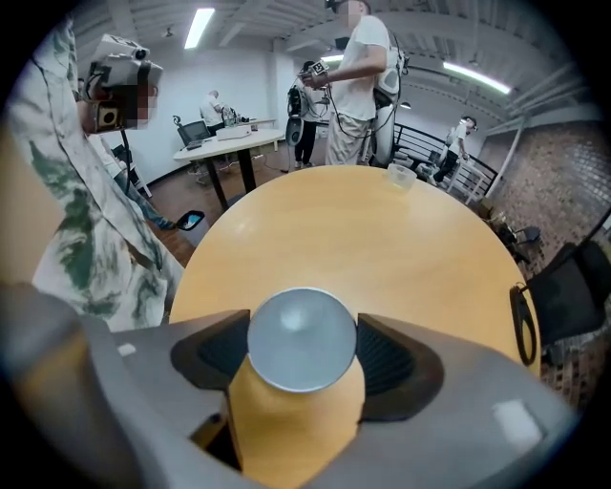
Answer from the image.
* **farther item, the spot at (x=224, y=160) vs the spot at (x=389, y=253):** spot at (x=224, y=160)
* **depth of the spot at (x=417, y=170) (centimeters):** 114.3
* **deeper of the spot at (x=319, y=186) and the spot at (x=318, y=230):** spot at (x=319, y=186)
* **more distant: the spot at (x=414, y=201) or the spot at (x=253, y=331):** spot at (x=414, y=201)
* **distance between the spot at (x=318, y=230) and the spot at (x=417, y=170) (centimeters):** 157.1
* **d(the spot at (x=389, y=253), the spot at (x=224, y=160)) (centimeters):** 308.2
